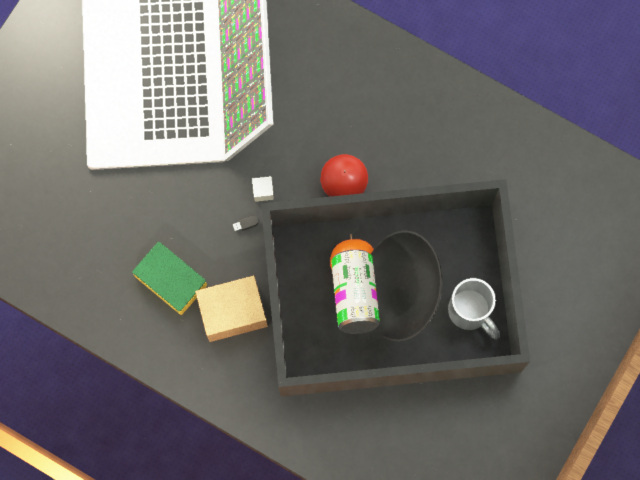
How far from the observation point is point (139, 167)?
2.759 meters

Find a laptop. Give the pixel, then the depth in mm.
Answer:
[174,80], 2780 mm

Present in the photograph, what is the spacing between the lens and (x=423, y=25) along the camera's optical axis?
12.099 ft

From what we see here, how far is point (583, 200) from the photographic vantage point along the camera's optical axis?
2.743 meters

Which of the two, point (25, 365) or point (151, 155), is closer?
point (151, 155)

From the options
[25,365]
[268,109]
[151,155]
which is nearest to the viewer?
[268,109]

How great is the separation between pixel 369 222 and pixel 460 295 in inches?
7.74

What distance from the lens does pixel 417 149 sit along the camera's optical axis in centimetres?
276.4

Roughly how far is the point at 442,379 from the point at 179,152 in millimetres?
587

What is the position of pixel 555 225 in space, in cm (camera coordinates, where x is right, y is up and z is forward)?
(39.8, 2.4, 273.4)

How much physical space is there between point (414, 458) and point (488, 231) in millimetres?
402

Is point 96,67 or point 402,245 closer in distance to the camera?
point 402,245

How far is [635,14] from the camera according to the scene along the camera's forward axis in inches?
145.34

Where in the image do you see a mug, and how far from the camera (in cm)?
(473, 306), 269.7 cm

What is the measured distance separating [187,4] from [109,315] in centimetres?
55.8

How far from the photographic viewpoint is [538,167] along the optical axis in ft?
9.043

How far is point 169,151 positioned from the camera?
2.753 metres

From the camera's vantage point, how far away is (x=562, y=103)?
3.646 m

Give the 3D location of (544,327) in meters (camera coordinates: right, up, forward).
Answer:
(0.374, -0.146, 2.696)
